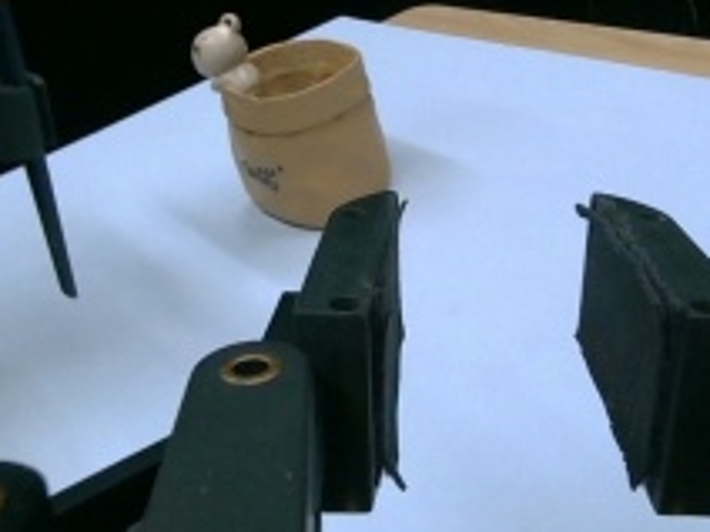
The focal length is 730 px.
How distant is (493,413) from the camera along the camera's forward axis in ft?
0.831

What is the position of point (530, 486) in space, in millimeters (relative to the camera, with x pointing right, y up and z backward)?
(55, -69, -227)

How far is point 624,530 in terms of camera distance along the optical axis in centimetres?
20.7

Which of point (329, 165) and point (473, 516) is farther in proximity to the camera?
point (329, 165)

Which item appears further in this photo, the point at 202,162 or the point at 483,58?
the point at 483,58

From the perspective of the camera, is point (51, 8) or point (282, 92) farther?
point (51, 8)

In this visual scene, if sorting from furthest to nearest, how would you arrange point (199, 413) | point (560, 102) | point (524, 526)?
point (560, 102) > point (524, 526) > point (199, 413)

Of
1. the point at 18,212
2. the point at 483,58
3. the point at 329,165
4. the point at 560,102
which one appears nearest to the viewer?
the point at 329,165

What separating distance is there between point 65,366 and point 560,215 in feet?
0.769

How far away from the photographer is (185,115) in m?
0.551

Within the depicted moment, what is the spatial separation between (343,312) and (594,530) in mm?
169

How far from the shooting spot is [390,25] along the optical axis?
66.6cm

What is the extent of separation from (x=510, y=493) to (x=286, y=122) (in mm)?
197

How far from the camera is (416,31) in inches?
23.34

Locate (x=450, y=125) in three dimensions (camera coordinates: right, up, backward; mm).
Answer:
(59, 87, -440)

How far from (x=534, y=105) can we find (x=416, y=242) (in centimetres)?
14.8

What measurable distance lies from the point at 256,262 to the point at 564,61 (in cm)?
25.9

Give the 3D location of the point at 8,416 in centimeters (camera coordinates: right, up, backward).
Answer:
(-14.1, -6.1, -31.9)

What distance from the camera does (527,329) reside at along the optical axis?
28.2cm

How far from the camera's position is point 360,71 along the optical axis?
1.145ft

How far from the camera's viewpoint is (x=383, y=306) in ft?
0.267

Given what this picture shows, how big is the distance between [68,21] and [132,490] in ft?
3.790

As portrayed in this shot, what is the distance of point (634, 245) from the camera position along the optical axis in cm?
8.5
